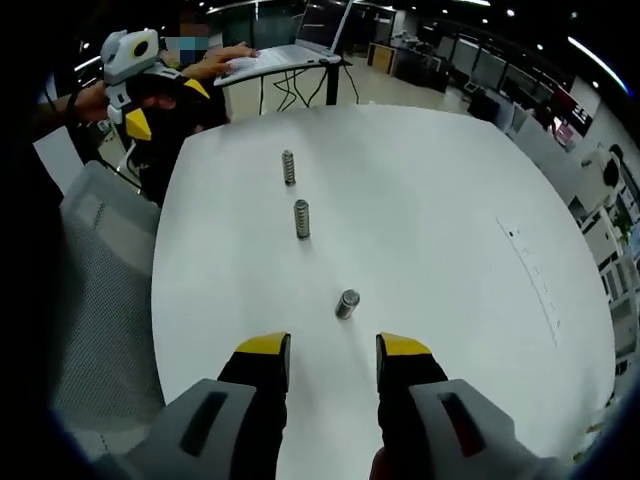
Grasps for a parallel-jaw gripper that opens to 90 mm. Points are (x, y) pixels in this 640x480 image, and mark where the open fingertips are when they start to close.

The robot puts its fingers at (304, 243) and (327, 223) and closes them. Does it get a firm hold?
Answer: No

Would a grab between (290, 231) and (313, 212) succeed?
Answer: Yes

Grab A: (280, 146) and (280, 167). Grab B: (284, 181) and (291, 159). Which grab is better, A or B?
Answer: B

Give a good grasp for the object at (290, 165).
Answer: [[272, 172], [304, 167]]

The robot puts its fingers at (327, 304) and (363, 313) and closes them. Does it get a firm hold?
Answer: Yes

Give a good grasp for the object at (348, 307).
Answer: [[328, 298], [363, 315]]

